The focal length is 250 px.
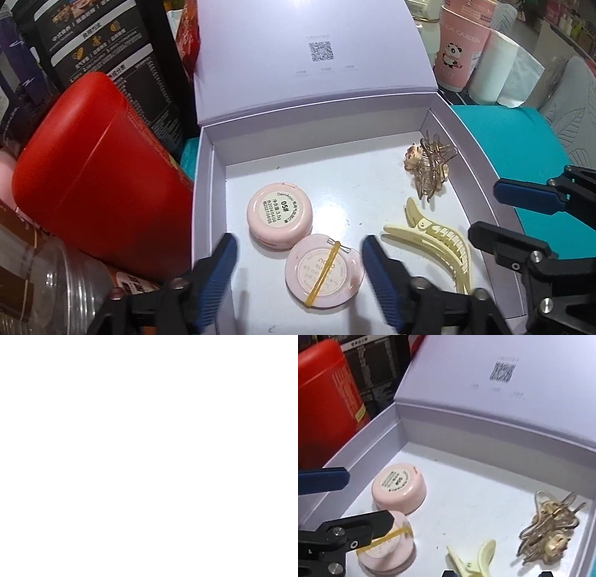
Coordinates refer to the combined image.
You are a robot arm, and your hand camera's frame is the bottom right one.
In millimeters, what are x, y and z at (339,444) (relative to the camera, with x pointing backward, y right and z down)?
(-242, -110, -16)

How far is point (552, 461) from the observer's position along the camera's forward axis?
0.644ft

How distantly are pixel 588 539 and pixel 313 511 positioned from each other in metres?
0.227

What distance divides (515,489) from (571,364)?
12.3 cm

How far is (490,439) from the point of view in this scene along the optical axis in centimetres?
22.4

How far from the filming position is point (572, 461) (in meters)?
0.184

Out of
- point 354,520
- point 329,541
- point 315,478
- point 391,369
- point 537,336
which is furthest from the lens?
point 391,369

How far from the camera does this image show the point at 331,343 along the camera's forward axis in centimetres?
21.6

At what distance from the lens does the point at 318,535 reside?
0.111 meters

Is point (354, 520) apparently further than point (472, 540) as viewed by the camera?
No

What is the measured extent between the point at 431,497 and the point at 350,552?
9.1cm

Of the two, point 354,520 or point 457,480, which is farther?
point 457,480

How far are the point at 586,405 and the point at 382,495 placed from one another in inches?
7.27

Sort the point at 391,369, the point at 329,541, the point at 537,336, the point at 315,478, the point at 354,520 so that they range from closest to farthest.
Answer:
1. the point at 329,541
2. the point at 354,520
3. the point at 315,478
4. the point at 537,336
5. the point at 391,369

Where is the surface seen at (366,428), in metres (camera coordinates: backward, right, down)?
(-0.247, -0.081, -0.030)

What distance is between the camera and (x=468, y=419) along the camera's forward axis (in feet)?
0.735

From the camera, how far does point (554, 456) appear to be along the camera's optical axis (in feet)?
0.630

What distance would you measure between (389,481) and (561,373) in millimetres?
176

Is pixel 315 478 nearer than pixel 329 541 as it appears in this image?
No

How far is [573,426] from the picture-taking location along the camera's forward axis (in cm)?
17.6

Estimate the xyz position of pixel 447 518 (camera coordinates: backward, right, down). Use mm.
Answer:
(-212, 0, 53)

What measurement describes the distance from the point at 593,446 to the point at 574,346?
94 millimetres

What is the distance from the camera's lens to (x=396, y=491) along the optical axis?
216mm
